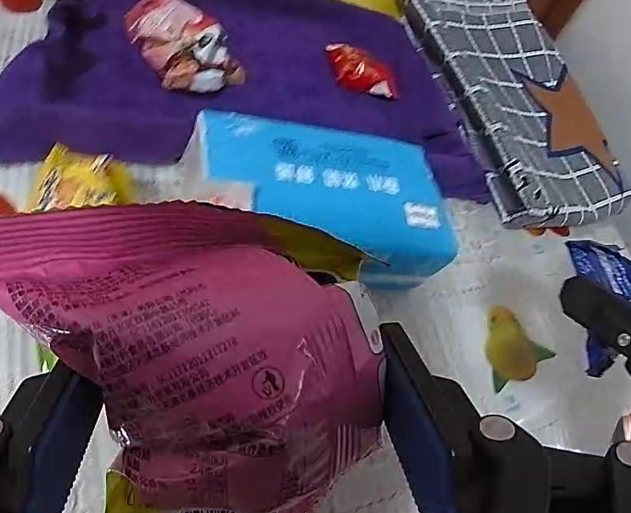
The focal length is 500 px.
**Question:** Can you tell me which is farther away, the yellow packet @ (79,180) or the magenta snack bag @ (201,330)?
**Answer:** I'd go with the yellow packet.

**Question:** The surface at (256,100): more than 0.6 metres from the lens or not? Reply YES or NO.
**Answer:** NO

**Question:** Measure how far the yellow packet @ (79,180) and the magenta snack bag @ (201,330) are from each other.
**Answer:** About 0.179 metres apart.

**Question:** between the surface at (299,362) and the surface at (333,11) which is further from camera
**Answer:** The surface at (333,11), it's more distant.

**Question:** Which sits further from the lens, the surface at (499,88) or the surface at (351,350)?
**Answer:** Looks like the surface at (499,88).

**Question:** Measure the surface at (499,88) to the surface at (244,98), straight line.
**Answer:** Approximately 0.310 metres.

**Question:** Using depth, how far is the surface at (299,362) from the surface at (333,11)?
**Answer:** I'd say 0.444 metres.

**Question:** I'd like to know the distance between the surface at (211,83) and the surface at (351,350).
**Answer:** That's roughly 0.289 metres.

